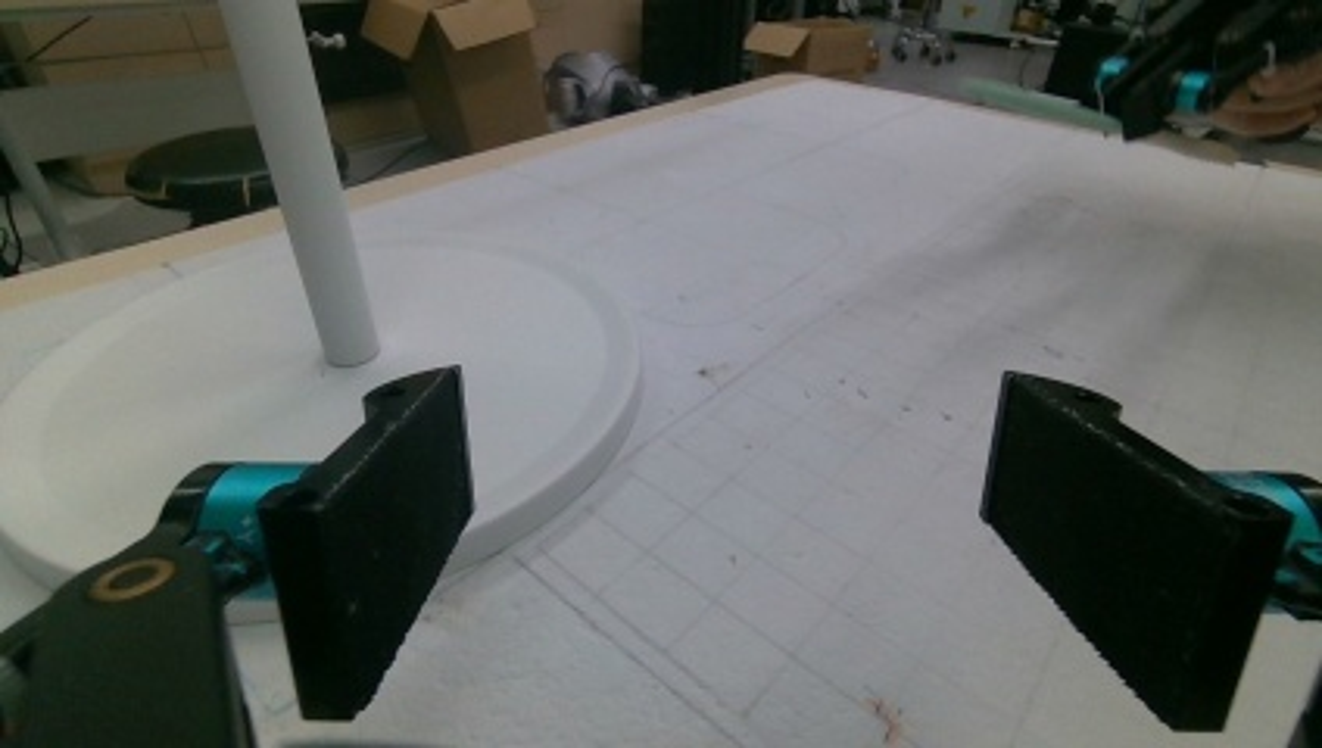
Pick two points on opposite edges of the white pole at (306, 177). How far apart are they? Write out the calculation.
Real size ~ 1.8 cm
Opposite edges: (276, 186), (336, 170)
Size in the image = sqrt((336 - 276)**2 + (186 - 170)**2) = 62 px
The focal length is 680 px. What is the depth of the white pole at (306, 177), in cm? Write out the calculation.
Distance from the camera = focal length * real size / size in the image = 680 * 1.8 / 62 = 19.7 cm
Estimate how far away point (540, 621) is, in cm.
17.1
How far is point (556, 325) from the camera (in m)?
0.270
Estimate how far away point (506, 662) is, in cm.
16.1
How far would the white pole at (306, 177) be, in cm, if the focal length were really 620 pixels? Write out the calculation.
Distance from the camera = focal length * real size / size in the image = 620 * 1.8 / 62 = 18.0 cm
